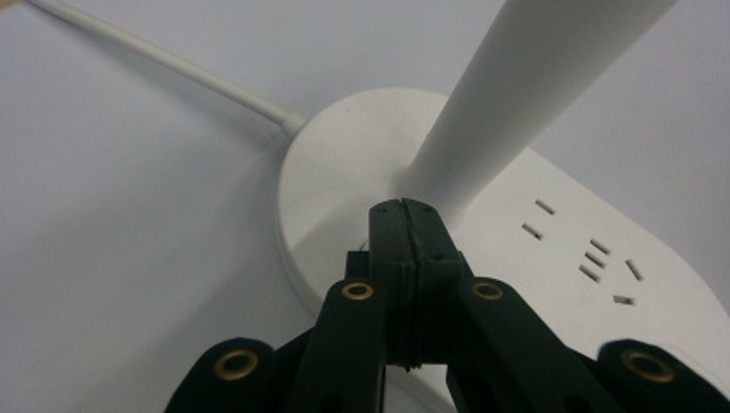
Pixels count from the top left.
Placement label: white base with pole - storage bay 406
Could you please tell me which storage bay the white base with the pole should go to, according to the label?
Storage bay 406
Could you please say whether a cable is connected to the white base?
Yes, a white cable.
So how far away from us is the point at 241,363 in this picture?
5.7 centimetres
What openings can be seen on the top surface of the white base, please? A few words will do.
Small, narrow dark slots
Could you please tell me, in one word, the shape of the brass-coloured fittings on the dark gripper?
Round
